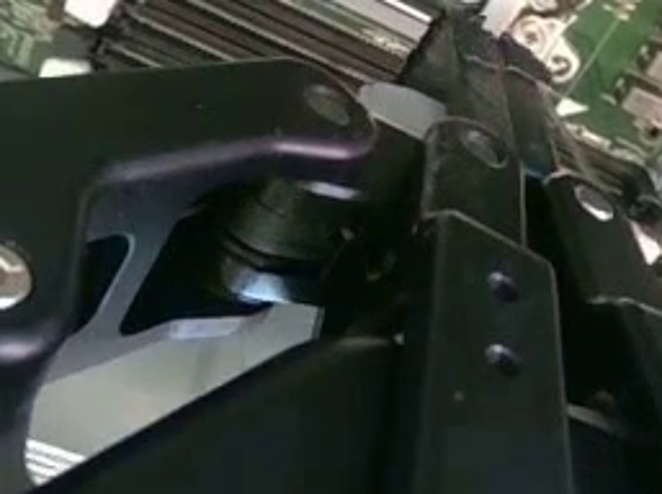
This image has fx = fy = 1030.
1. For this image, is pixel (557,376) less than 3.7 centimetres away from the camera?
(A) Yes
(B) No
(B) No
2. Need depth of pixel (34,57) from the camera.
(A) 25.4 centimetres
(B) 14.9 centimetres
(A) 25.4 centimetres
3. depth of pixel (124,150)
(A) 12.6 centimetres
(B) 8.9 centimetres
(B) 8.9 centimetres
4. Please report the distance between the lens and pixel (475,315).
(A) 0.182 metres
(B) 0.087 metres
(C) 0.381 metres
(B) 0.087 metres
